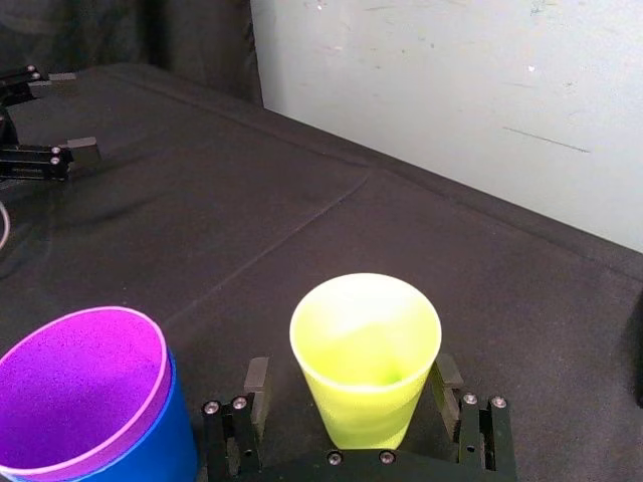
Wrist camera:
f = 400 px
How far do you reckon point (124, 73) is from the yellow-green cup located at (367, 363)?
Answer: Best guess: 68.5cm.
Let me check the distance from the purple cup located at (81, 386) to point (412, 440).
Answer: That's roughly 16.5cm.
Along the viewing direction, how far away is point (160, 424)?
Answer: It's about 14.2cm away.
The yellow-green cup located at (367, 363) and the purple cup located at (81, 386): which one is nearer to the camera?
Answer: The purple cup.
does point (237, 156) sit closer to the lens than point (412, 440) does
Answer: No
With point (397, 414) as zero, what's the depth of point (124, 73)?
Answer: Around 49.9cm deeper.
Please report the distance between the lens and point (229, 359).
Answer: Depth: 25.2cm.
